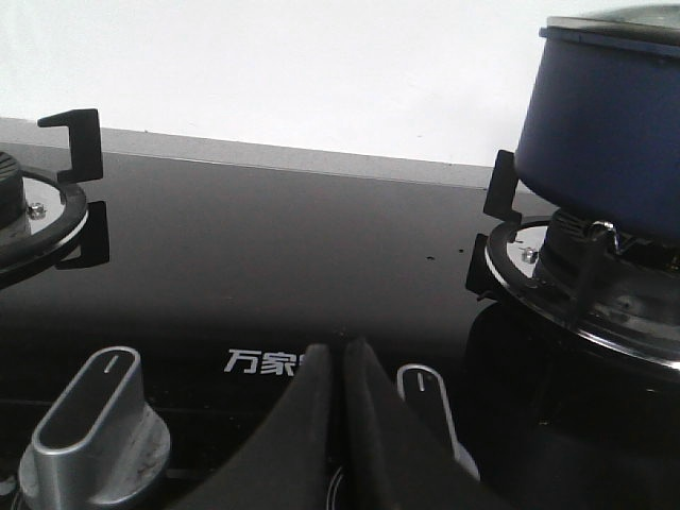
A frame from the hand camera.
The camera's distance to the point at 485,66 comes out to five hundred thirty-seven millimetres.
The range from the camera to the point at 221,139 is five hundred fifty-nine millimetres.
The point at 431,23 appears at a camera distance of five hundred seventeen millimetres.
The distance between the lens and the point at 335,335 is two hundred fifty-eight millimetres.
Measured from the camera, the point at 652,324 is two hundred seventy-one millimetres away.
